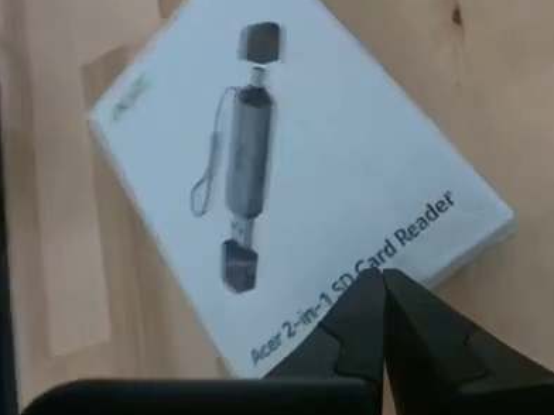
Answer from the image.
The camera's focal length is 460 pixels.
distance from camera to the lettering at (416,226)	104 millimetres.
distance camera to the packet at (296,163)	124 millimetres.
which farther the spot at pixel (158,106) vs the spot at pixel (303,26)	The spot at pixel (158,106).
